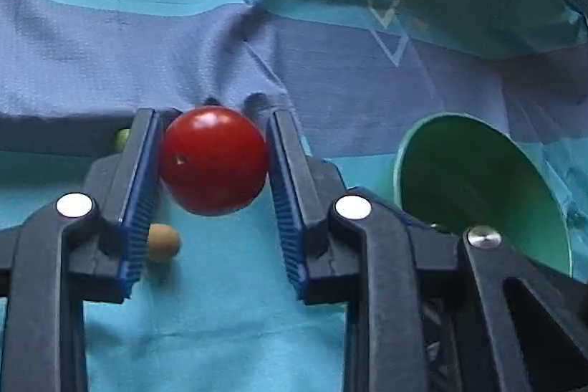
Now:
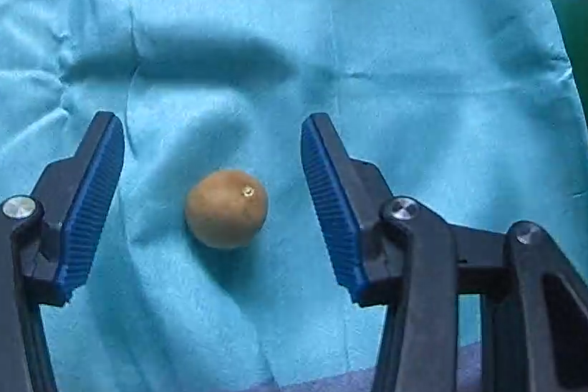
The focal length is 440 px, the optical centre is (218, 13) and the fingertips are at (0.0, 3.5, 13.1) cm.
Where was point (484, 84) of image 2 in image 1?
[286, 324]
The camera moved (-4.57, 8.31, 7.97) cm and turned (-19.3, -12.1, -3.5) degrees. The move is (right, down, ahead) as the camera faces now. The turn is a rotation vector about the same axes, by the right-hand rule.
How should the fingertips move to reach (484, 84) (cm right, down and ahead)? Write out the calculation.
Same point in image 1: (286, 324)
Lens distortion: too large to triangulate
Estimated depth ≈ 18.9 cm
Right of the camera ≈ 13.3 cm
Down from the camera ≈ 3.5 cm
Offset = (right, down, depth) − fingertips = (13.3, 3.5, 18.9) − (0.0, 3.5, 13.1) = (13.3, 0.0, 5.8) cm
Is that point where the fingertips would close? no
